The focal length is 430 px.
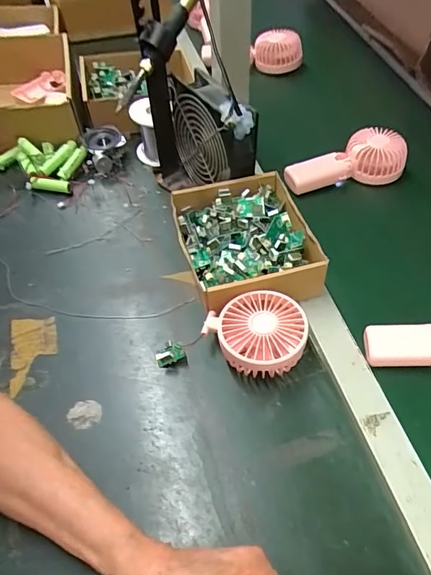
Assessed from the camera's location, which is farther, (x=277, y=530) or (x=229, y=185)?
(x=229, y=185)

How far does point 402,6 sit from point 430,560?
3.810ft

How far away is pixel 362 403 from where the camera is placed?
0.399m

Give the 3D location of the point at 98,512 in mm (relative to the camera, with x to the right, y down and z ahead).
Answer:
(-84, 164, 299)

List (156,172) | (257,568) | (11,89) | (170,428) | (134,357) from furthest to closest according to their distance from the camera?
1. (11,89)
2. (156,172)
3. (134,357)
4. (170,428)
5. (257,568)

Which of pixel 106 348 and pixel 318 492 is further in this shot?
pixel 106 348

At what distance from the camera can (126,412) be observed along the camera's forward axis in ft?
1.356

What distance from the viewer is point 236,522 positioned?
0.341 m

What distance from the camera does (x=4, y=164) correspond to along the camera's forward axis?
2.143ft

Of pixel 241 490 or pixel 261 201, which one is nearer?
pixel 241 490

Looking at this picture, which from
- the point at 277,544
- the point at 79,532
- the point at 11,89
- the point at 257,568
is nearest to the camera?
the point at 257,568

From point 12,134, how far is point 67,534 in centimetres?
53.8

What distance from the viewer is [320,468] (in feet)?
1.180

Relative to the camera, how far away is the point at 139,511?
1.147 ft

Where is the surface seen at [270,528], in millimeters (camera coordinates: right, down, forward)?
(47, 208, 335)

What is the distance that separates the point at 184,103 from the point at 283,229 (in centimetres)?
18.7

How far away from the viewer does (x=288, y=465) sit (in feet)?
1.199

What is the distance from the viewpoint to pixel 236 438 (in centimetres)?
38.9

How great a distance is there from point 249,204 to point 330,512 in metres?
0.348

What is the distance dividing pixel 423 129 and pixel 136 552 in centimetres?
79.4

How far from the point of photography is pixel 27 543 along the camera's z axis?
0.342 meters

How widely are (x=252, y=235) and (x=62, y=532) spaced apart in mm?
341

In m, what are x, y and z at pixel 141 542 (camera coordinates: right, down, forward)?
(-0.052, 0.180, 0.283)
